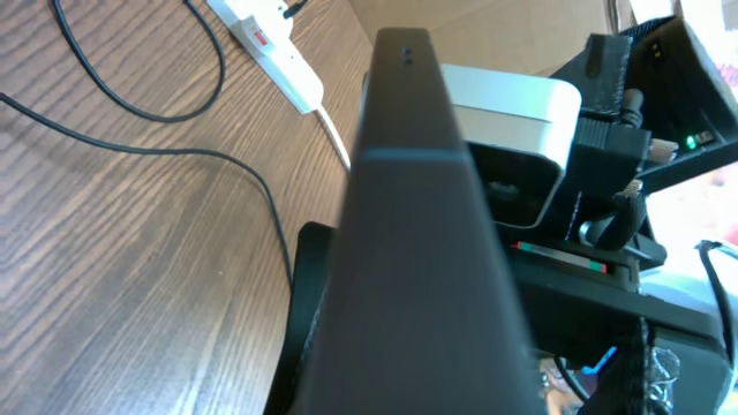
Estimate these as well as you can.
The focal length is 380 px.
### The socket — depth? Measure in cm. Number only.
44

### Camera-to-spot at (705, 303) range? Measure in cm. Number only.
26

